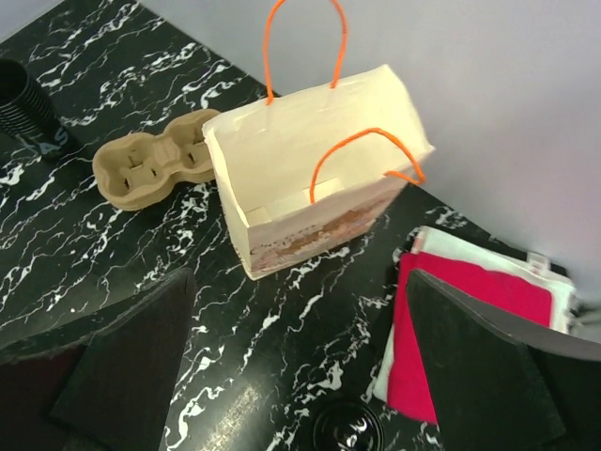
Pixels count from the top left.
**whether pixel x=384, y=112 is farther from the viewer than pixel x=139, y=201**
No.

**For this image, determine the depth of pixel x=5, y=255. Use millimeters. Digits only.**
555

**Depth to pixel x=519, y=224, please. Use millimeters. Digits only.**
580

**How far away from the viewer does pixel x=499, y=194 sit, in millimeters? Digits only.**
556

